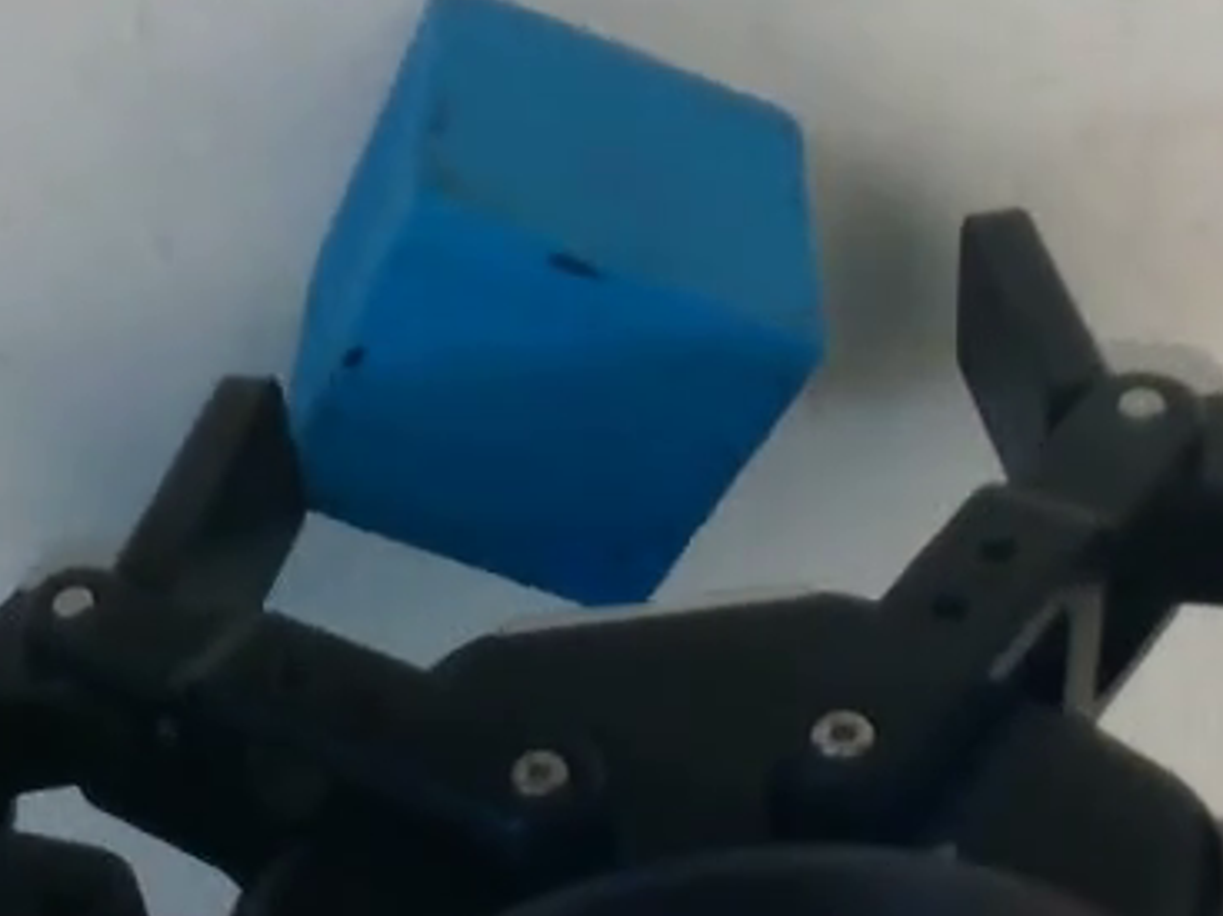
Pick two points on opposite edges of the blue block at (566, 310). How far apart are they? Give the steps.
True size ≈ 6.5 cm
Edge pixels: (467, 560), (665, 66)
Size in pixels = √((665 − 467)² + (560 − 66)²) = 532 px
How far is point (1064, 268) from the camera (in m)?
0.270
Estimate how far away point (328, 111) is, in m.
0.265
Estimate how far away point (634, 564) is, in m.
0.248
